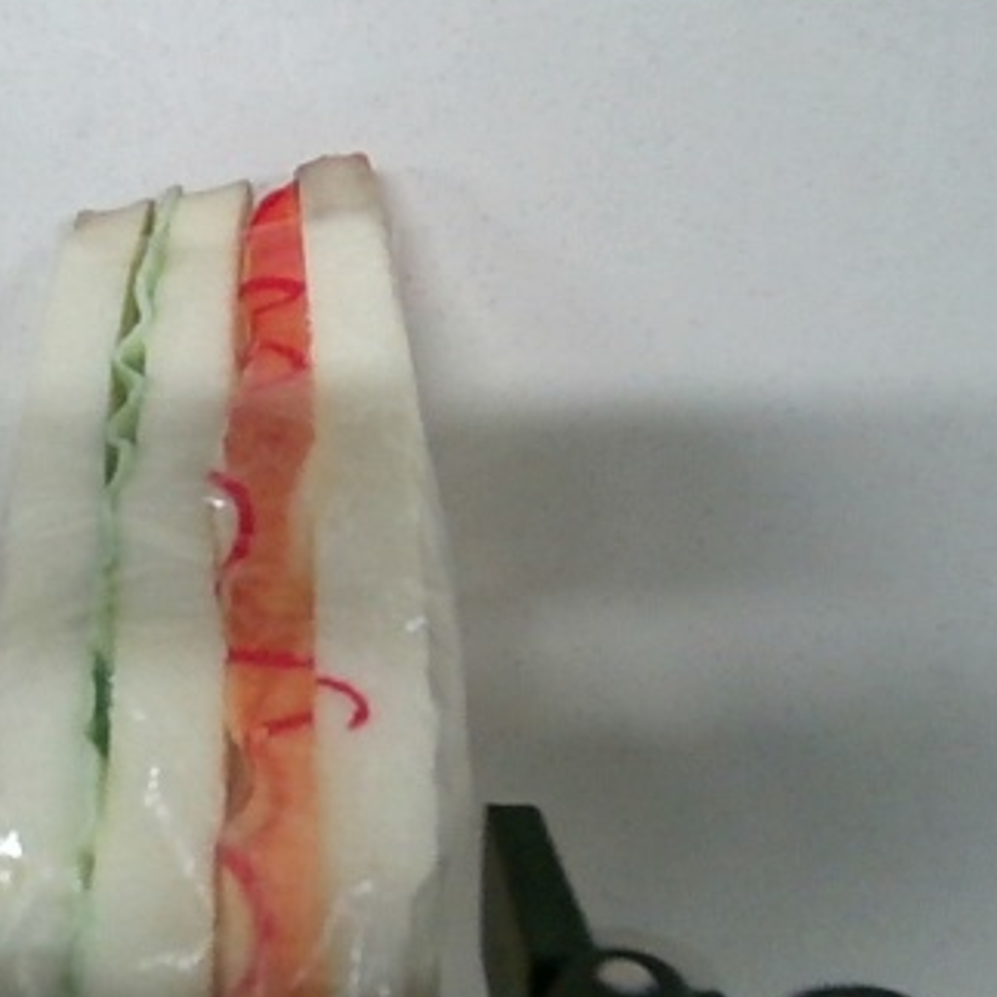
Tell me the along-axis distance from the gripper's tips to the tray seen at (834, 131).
3.4cm
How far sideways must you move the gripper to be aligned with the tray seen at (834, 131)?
8.9cm to the right
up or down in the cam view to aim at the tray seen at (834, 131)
up
